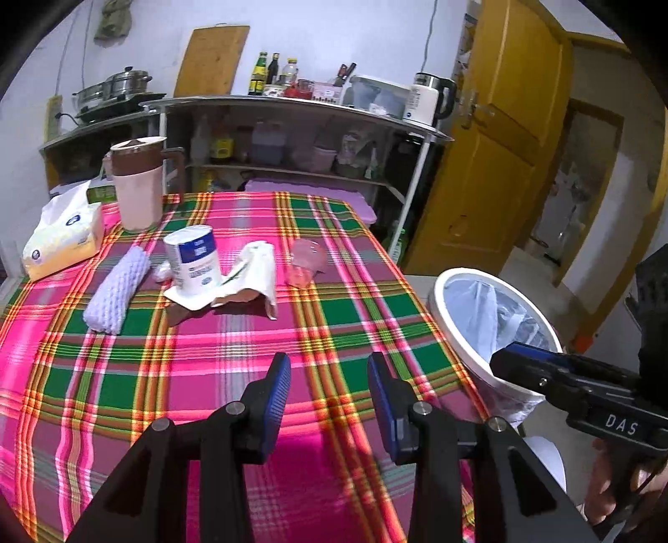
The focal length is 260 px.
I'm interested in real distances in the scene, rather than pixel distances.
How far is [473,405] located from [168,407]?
259 mm

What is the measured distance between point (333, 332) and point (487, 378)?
171 mm

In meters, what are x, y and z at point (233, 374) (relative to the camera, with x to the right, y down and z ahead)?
(-0.077, 0.065, 0.184)

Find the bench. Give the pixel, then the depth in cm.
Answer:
[234,359], 19.5 cm

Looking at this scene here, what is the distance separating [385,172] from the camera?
1.24 m

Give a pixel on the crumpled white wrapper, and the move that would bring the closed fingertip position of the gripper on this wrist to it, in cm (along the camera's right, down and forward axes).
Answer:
(254, 272), offset (-6.7, -5.2, 8.8)

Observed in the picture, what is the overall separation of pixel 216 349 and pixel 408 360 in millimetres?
174

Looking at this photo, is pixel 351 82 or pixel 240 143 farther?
pixel 240 143

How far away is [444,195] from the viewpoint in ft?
3.37

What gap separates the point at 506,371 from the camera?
12.3 cm

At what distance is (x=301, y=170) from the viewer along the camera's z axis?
43.09 inches

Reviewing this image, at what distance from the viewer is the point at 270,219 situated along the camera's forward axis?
1.281ft

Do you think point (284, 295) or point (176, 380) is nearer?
point (176, 380)

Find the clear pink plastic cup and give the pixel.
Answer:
(307, 263)

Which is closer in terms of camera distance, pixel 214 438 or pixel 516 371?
pixel 214 438

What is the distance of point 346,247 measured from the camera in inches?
14.33

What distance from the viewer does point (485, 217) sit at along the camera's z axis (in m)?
1.16

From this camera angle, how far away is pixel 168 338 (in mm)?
192

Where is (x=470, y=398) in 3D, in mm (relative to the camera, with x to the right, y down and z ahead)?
(133, 101, 204)

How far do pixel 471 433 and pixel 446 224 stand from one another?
1250 mm
